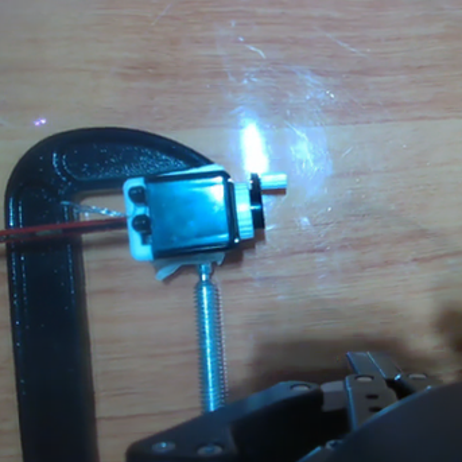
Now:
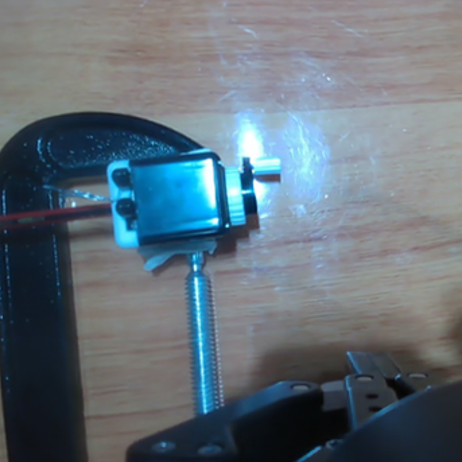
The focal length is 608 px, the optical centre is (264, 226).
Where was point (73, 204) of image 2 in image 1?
[86, 215]
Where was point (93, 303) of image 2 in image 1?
[105, 309]
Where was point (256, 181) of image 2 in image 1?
[263, 195]
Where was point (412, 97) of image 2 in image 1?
[413, 115]
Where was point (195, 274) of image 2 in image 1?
[204, 283]
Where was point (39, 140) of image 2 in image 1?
[55, 154]
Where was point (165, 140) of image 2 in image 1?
[175, 155]
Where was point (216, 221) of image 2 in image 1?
[226, 236]
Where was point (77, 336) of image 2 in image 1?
[89, 341]
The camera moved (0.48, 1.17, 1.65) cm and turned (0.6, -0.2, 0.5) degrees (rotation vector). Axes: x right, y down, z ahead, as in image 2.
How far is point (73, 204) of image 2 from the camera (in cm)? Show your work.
Same point in image 1: (86, 215)
Lens distortion: small
Corrected for the turn = (86, 215) rotated by (-0.6, 0.2, -0.5) degrees = (88, 223)
Shift in y = 223 - 204 = 19 px
Pixels from centre = 223 - 226 = -3 px
Depth = (focal length × move down - pixels from centre × move ahead) / shift = (608 × 1.17 - (-3) × 1.65) / 19 = (711.36 - (-4.95)) / 19 = 716.31 / 19 = 37.7 cm
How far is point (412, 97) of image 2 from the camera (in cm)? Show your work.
Same point in image 1: (413, 115)
Lens distortion: small
Corrected for the turn = (413, 115) rotated by (-0.6, 0.2, -0.5) degrees = (414, 120)
Shift in y = 120 - 97 = 23 px
Pixels from centre = 120 - 226 = -106 px
Depth = (focal length × move down - pixels from centre × move ahead) / shift = (608 × 1.17 - (-106) × 1.65) / 23 = (711.36 - (-174.9)) / 23 = 886.26 / 23 = 38.5 cm
